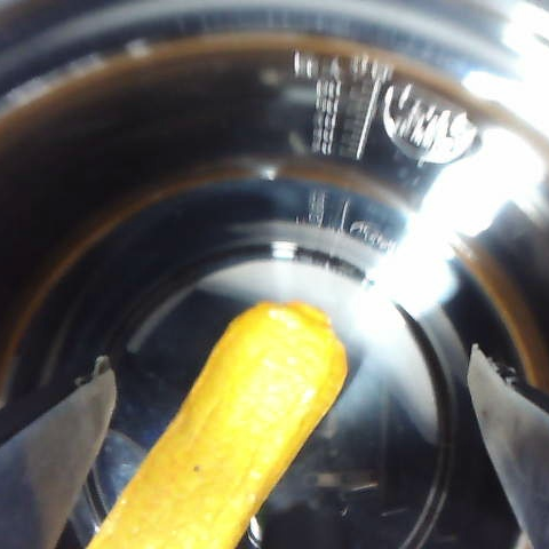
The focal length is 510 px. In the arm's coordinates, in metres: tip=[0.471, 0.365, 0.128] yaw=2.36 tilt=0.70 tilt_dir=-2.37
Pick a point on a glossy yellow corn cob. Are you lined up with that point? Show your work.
Glossy yellow corn cob: pixel (236, 439)
Going straight down, the gripper lands at: (294, 379)
Gap right in the picture ≈ -0.016 m
Gap up in the picture ≈ -0.016 m
Picture right, in the arm's axes = (cos(yaw), sin(yaw)) = (cos(2.36), sin(2.36)) = (-0.710, 0.704)
Picture up, in the arm's axes = (-sin(yaw), cos(yaw)) = (-0.704, -0.710)
Move = gap right × picture right + gap up × picture up = -0.016 × (-0.710, 0.704) + (-0.016) × (-0.704, -0.710) = (0.023, 0.000) m
Target = tip + move = (0.471, 0.365) + (0.023, 0.000) = (0.494, 0.365) m
Length of the move = √(0.023² + 0.000²) = 0.023 m
Lined up (within 0.02 m)? 0.023 ≥ 0.02, so no
